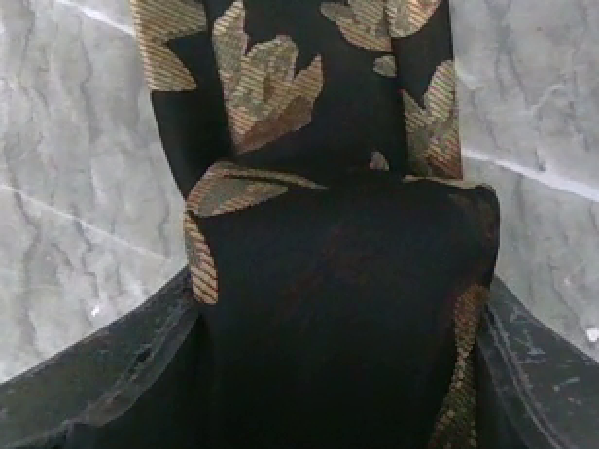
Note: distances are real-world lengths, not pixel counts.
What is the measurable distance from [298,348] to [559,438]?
4.9cm

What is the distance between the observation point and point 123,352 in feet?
0.322

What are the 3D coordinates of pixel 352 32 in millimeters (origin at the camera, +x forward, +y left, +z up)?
(150, -10, 35)

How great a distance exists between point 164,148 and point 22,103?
1.39 inches

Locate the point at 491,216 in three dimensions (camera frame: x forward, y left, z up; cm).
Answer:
(12.2, -2.9, 0.1)

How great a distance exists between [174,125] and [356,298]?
0.061m

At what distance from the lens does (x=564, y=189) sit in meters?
0.148

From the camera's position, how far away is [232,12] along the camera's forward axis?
151mm

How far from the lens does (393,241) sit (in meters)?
0.114

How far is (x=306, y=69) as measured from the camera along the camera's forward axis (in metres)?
0.150

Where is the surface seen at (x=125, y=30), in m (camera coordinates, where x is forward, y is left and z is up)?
(0.171, 0.034, 0.039)

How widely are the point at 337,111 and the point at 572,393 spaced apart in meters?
0.079

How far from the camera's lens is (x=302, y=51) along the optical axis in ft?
0.492

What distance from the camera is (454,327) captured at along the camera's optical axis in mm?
112

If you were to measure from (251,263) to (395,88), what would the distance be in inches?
2.05

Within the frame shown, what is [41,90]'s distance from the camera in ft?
0.575

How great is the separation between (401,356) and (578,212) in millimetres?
55

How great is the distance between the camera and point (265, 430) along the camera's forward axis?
0.376 feet
